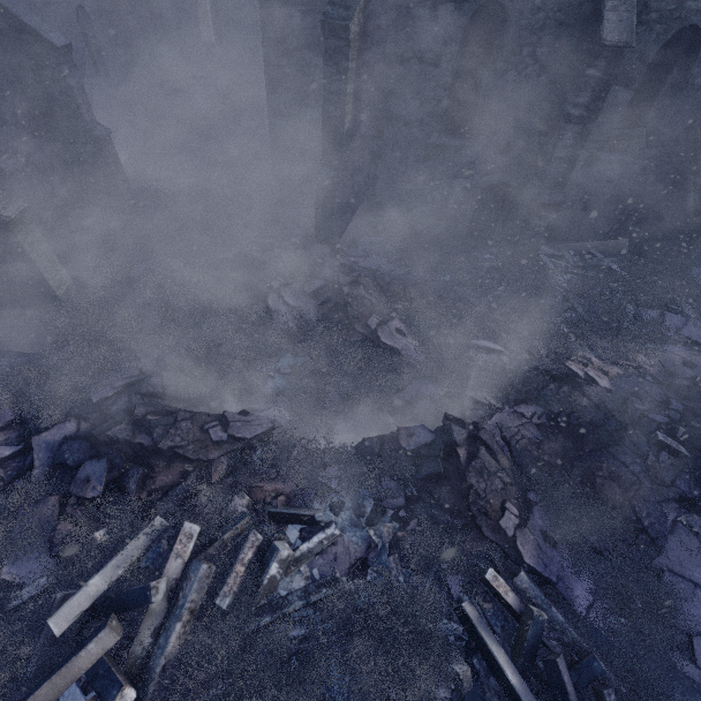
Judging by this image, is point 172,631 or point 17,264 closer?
point 172,631

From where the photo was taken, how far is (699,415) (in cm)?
664

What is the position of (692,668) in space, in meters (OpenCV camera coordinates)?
(4.28, 3.97, 4.68)

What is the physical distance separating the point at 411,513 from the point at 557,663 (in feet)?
7.25

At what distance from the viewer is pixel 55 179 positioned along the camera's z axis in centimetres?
984

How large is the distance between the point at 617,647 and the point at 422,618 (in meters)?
2.48

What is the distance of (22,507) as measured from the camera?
515 centimetres

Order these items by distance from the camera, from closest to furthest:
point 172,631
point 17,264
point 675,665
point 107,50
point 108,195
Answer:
point 172,631, point 675,665, point 17,264, point 108,195, point 107,50

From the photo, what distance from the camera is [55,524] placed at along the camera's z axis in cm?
503

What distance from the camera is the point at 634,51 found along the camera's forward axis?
781 cm

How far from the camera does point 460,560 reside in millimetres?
5157

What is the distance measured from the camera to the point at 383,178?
9.50 metres

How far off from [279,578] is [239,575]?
530 millimetres

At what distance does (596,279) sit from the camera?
994cm

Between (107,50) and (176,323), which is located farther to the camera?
(107,50)

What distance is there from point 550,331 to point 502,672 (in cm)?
631

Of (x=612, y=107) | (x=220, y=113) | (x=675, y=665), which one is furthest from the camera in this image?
(x=220, y=113)

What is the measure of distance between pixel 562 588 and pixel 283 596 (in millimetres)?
3640

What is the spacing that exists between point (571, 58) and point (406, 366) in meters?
7.20

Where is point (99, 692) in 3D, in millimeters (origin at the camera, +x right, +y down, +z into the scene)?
(-2581, 3517, 3857)

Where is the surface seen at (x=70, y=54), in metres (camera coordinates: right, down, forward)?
(-6.60, -6.99, 8.61)

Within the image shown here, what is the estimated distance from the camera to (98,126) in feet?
31.7

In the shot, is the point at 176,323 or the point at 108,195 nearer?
the point at 176,323
